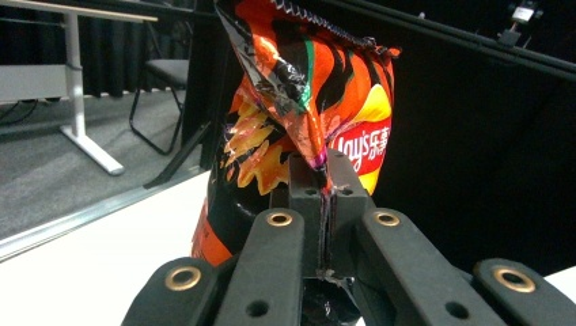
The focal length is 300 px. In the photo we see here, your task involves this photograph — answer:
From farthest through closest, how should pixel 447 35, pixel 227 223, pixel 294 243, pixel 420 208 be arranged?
pixel 420 208, pixel 447 35, pixel 227 223, pixel 294 243

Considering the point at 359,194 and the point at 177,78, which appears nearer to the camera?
the point at 359,194

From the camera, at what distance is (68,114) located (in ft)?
5.53

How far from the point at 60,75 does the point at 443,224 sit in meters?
1.77

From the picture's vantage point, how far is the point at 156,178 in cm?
141.2

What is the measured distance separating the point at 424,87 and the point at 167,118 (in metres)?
1.59

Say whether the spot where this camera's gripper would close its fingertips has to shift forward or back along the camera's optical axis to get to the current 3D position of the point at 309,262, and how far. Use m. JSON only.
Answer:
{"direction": "back", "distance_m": 0.026}

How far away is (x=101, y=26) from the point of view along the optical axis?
1790 mm

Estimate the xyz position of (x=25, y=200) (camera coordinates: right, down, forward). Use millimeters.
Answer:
(-1003, 141, 1116)

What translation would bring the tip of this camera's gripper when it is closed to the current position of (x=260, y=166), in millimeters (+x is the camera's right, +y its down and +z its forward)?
(-21, -1, 1)

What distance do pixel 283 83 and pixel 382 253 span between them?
5.2 cm

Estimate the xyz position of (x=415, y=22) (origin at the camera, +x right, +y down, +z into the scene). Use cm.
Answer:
(40.8, -45.3, 94.2)

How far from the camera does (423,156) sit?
3.591 feet

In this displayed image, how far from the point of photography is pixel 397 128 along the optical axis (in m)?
1.10

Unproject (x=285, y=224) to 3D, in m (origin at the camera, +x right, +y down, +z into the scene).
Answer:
(-0.001, 0.015, 0.073)

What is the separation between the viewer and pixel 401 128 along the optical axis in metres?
1.10

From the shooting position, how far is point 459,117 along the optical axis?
1006 mm

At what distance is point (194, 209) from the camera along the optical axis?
361 millimetres

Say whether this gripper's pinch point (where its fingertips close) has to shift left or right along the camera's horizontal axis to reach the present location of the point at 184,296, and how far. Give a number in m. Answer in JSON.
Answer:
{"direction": "left", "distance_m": 0.029}

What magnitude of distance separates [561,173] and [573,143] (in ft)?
0.32

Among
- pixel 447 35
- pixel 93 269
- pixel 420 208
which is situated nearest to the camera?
pixel 93 269

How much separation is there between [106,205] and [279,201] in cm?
134.5

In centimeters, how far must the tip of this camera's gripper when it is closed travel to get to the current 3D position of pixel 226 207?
4.1

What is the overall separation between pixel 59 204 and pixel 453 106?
1.51 meters

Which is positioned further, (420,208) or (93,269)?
(420,208)

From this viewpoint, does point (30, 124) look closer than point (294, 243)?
No

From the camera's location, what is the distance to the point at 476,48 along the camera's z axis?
89.4 cm
